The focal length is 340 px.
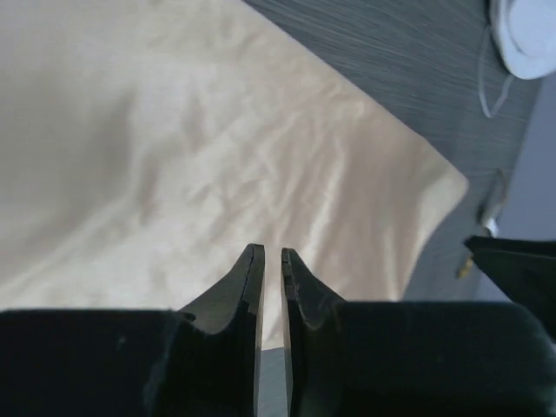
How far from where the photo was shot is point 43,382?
0.030m

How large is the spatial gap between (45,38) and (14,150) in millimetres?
52

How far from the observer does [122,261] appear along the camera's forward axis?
0.658ft

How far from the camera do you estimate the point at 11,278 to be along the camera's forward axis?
0.546 ft

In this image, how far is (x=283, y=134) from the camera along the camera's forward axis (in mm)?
251

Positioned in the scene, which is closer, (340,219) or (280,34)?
(280,34)

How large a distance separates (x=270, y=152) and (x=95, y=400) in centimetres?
22.7

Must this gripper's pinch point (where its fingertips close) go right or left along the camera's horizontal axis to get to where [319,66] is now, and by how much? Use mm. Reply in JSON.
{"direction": "right", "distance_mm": 34}

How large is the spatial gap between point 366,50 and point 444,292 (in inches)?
17.66

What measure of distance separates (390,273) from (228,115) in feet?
0.991

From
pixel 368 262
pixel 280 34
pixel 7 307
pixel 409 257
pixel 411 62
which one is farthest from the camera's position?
pixel 409 257

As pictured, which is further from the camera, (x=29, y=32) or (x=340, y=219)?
(x=340, y=219)

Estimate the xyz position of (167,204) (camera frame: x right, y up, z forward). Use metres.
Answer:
(-0.068, 0.004, 0.208)

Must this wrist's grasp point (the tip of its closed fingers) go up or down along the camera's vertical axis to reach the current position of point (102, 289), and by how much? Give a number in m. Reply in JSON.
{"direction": "down", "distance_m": 0.028}

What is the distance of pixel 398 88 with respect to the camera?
0.327m

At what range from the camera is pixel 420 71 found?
34.4cm

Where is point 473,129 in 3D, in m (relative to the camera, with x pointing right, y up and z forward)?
(0.268, 0.111, 0.465)

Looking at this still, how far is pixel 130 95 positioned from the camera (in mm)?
177

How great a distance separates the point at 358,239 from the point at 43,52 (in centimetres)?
29.5

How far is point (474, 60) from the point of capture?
0.410 m

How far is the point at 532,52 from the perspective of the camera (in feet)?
1.516

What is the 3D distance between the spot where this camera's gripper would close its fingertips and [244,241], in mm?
110

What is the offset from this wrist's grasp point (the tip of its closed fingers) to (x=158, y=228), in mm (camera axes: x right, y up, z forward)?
(-71, 7, 60)

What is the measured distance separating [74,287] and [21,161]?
0.072 meters

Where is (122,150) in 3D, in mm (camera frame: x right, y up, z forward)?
(-84, 32, 183)

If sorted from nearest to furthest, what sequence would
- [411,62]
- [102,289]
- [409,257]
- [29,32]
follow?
[29,32], [102,289], [411,62], [409,257]

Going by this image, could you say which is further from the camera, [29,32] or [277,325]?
[277,325]
